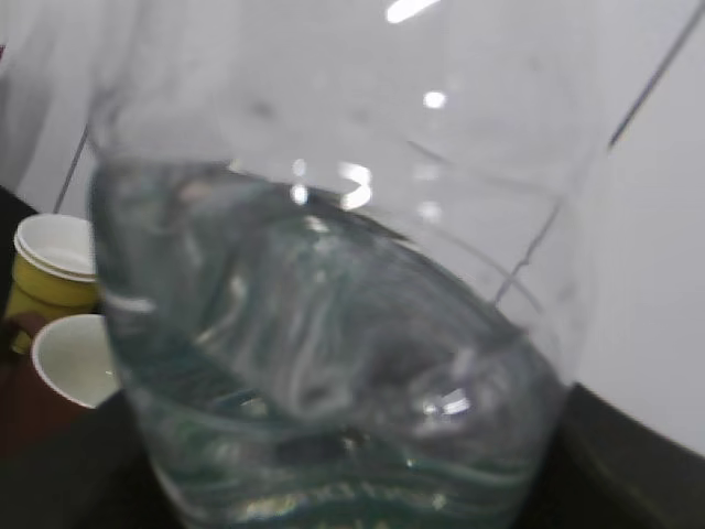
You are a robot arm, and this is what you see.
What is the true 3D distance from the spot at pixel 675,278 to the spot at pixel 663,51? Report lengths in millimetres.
152 millimetres
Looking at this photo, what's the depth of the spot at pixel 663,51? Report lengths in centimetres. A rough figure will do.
36 centimetres
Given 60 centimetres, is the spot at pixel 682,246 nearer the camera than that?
yes
